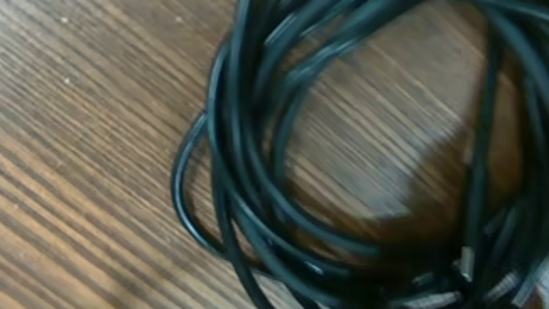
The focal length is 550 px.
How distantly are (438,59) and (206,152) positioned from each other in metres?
0.063

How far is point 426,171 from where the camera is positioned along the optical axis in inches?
5.95

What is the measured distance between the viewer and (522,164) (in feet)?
0.492

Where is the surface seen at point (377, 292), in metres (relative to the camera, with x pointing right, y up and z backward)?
(0.027, -0.037, -0.152)

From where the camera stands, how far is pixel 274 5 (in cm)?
12.5

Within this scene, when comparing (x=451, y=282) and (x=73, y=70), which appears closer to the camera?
(x=73, y=70)

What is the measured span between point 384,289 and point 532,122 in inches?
2.24

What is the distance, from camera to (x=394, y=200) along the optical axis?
15.3 centimetres

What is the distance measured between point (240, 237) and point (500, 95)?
77mm

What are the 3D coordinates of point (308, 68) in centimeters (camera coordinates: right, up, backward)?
(0.8, 2.0, -13.0)

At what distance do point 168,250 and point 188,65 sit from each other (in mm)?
53

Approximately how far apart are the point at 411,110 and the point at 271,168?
39 mm

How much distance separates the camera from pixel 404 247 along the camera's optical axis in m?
0.156

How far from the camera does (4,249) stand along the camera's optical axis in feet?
0.490

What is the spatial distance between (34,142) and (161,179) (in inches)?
1.38

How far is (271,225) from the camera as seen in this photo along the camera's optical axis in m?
0.140

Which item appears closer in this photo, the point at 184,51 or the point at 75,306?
the point at 184,51

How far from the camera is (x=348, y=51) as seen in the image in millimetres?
139

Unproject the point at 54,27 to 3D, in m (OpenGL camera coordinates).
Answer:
(-0.055, 0.032, -0.130)

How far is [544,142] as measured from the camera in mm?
141
